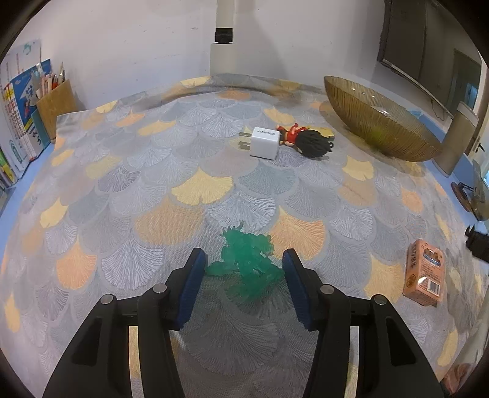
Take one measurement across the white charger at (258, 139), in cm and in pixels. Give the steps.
Actual span ≈ 3.2 cm
Edges: (256, 156), (261, 127)
Span in pixels = sqrt((261 - 256)^2 + (156 - 127)^2) = 29 px
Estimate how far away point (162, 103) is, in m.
0.274
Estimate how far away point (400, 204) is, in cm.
17.2
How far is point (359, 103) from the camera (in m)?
0.189
